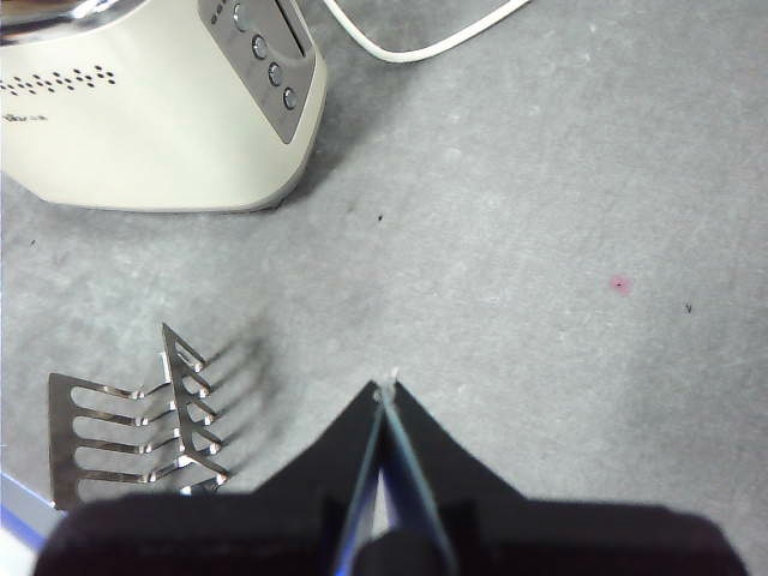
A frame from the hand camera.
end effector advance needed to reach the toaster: 196 mm.
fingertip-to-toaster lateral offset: Left 134 mm.
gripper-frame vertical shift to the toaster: Up 58 mm.
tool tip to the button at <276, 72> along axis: 254 mm.
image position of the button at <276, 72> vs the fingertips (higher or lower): Higher.
